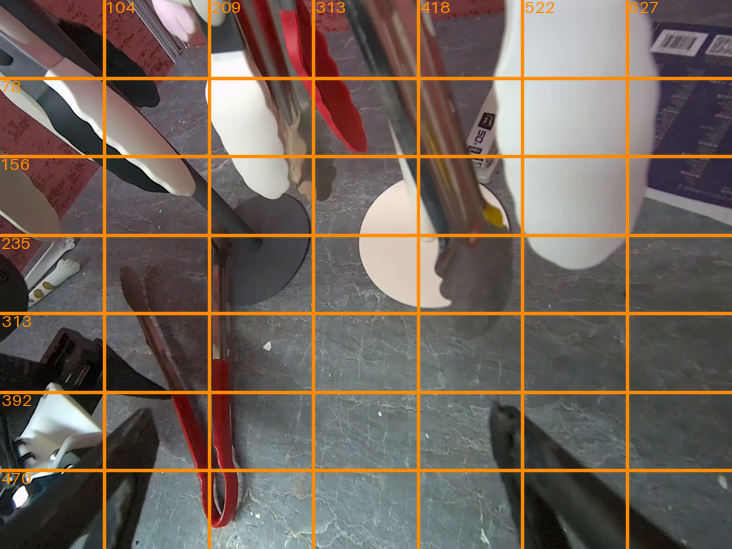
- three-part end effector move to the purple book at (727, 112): right: 33.3 centimetres, up: 4.6 centimetres and forward: 23.6 centimetres
